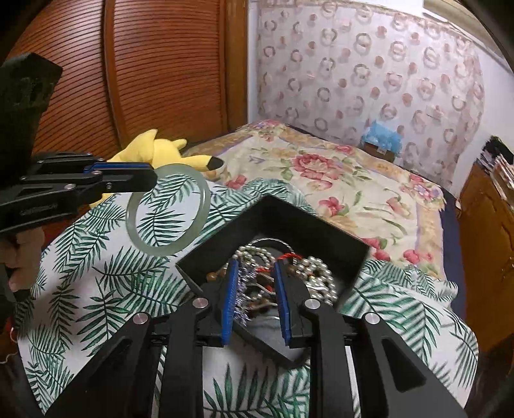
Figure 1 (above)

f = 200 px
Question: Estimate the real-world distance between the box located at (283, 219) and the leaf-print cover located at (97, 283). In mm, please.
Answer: 256

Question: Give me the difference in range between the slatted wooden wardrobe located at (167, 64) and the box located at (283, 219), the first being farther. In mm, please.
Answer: 472

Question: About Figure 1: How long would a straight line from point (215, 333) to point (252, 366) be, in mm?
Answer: 114

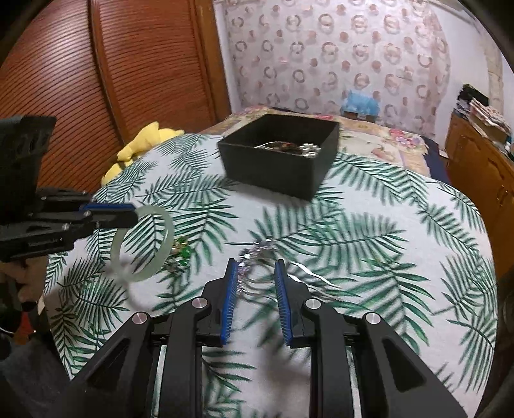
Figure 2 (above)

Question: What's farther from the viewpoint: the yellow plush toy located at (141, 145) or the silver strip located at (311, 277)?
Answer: yellow plush toy

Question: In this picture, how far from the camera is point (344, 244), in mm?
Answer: 173

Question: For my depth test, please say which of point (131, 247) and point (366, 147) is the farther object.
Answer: point (366, 147)

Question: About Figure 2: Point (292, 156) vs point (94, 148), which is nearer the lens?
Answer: point (292, 156)

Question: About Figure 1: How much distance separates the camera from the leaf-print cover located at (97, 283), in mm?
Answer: 187

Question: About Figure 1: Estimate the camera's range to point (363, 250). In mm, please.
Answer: 166

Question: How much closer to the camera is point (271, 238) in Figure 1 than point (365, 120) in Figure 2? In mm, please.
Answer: 1177

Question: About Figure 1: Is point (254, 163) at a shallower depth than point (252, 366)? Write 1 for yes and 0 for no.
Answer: 0

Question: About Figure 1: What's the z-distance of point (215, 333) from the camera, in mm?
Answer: 66

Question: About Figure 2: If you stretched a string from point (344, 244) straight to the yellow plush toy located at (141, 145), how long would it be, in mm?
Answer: 755

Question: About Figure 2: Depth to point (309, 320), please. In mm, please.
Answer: 71

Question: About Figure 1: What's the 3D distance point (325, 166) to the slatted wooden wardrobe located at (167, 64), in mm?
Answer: 976

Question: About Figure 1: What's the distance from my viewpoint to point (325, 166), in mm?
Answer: 953

